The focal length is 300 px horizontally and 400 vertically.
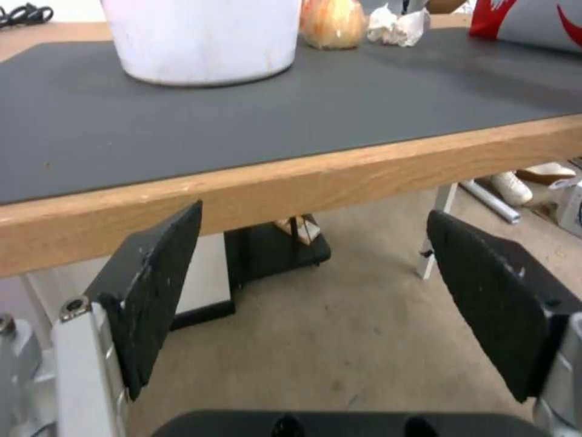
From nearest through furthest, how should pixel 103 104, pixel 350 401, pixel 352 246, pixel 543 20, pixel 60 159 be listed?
1. pixel 60 159
2. pixel 103 104
3. pixel 543 20
4. pixel 350 401
5. pixel 352 246

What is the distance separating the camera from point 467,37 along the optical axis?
0.52m

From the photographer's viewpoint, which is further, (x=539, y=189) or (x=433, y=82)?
(x=539, y=189)

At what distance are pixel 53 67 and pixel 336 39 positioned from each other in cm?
34.2

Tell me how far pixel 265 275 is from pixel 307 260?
0.19 meters

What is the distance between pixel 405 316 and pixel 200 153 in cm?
103.0

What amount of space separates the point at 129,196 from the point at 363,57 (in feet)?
1.08

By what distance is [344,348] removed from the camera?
93.3cm

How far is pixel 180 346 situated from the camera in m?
1.02

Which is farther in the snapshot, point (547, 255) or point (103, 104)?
point (547, 255)

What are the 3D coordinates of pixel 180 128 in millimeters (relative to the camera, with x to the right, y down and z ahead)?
(-80, -50, 213)

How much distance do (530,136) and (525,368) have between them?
205 millimetres

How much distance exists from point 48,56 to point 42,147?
10.01 inches

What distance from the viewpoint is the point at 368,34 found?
1.505 feet

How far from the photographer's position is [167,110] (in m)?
0.23

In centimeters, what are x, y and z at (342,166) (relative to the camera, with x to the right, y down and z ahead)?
(3.3, -2.5, 18.7)

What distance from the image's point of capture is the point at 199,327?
1.08m

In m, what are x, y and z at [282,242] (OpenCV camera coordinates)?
(-0.036, 0.078, 1.326)

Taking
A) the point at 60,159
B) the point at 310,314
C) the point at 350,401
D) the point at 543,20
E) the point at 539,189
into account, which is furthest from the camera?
the point at 539,189

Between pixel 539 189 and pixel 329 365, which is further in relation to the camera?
pixel 539 189

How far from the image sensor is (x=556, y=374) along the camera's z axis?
7.1 centimetres

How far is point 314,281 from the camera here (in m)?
1.24

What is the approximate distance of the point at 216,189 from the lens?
168mm
